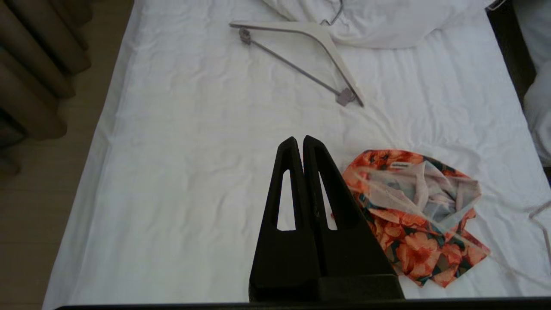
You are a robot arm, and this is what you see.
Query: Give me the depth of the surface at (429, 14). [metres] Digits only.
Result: 0.810
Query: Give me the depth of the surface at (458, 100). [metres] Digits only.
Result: 0.819
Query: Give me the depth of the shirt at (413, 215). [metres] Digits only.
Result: 0.590
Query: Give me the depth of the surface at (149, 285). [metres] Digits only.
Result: 0.530
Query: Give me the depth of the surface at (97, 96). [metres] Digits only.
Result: 1.343
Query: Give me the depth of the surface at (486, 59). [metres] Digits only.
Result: 0.913
